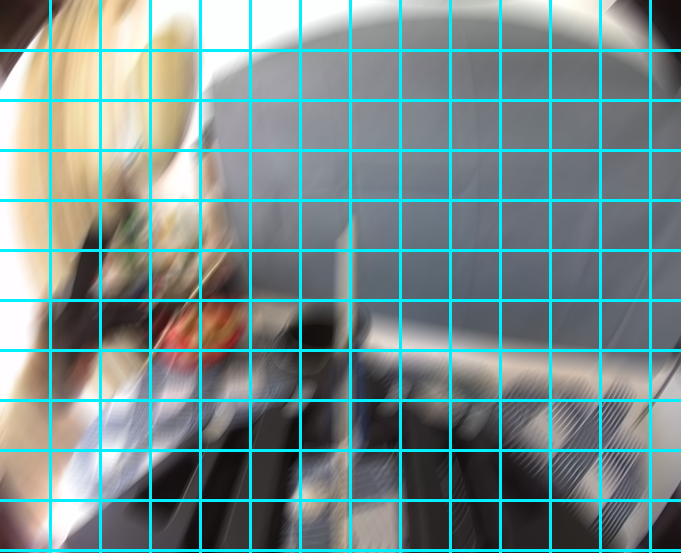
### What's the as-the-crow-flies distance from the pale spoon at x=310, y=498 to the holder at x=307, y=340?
21.6cm

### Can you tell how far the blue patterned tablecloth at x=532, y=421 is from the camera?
28.0cm

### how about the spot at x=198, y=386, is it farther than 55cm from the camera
No

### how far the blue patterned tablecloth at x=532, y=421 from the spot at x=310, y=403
40.8cm

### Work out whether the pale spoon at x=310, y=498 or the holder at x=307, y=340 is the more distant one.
The holder

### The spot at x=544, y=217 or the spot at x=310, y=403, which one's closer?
The spot at x=310, y=403

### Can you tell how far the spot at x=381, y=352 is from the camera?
49.3cm

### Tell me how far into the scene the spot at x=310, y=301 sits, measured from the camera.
60.5cm

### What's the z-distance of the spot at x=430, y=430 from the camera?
6.3cm

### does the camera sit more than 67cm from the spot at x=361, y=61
No

